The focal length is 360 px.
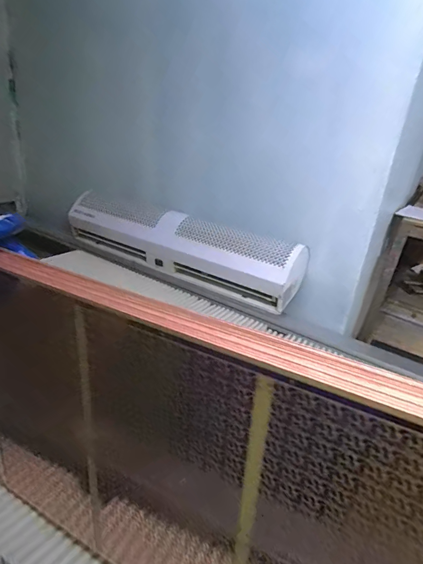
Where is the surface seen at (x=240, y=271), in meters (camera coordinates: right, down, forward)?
(0.085, -0.031, 1.063)

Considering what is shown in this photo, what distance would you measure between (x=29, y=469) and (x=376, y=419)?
0.532 metres

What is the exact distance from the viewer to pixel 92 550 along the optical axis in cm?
45.1

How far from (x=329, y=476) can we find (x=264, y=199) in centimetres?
119.1

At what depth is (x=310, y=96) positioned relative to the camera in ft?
3.550

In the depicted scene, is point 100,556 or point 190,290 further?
point 190,290

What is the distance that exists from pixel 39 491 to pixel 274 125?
1.145 meters

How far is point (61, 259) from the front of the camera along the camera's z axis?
1284 millimetres

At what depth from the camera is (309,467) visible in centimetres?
24.1

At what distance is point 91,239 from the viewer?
1.301 meters

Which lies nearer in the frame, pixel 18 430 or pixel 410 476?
pixel 410 476

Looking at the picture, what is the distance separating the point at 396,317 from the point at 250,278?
53.96 inches

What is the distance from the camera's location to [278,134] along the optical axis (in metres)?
1.194

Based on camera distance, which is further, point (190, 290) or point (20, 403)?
point (190, 290)

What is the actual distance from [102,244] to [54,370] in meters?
0.763

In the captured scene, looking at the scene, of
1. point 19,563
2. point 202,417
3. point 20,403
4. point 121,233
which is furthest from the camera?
point 121,233

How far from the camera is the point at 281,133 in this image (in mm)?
1184

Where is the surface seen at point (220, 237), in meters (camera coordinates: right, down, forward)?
(0.027, -0.140, 1.134)

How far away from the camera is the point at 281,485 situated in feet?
0.845

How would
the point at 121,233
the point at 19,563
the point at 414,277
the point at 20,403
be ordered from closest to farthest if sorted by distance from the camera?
the point at 19,563, the point at 20,403, the point at 121,233, the point at 414,277

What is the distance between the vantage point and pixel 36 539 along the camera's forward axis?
45.6 cm

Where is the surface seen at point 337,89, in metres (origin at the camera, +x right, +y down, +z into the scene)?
(0.355, -0.543, 1.027)

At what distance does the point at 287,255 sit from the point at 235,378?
2.695ft
